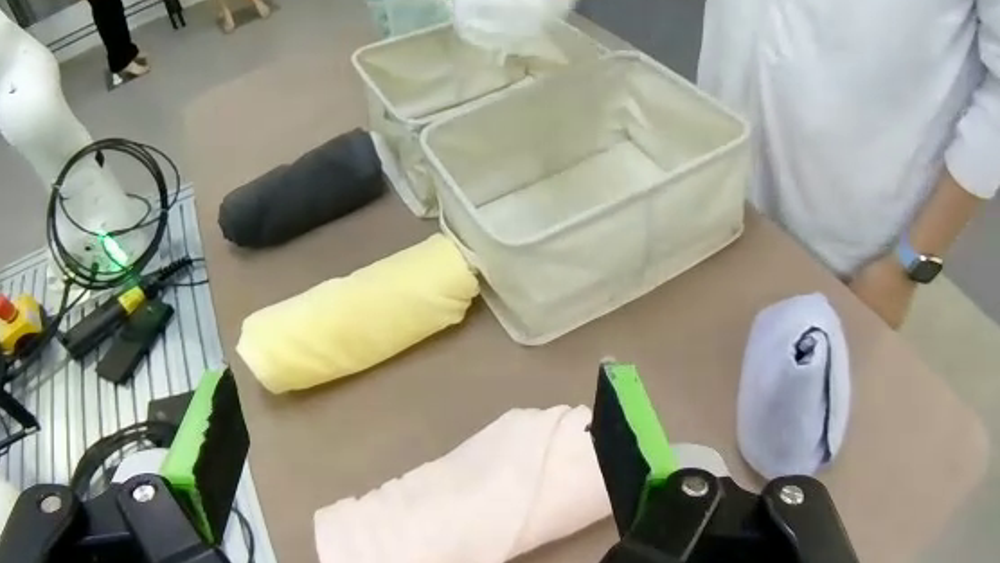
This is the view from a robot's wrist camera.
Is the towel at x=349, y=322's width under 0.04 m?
No.

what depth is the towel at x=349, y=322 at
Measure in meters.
Seen from the camera, the towel at x=349, y=322 lies at a depth of 0.593 m.

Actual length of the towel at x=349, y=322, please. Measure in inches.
Judging from the image, the towel at x=349, y=322 is about 8.9 in long.

